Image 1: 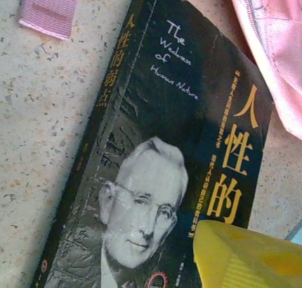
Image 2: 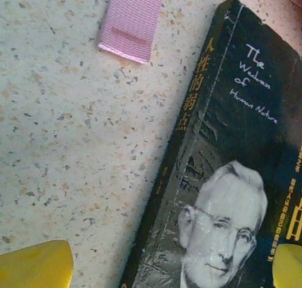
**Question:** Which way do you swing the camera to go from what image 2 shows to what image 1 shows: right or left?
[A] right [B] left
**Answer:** A

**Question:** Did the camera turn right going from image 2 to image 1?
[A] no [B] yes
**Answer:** B

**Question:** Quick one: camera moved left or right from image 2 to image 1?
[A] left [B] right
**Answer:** B

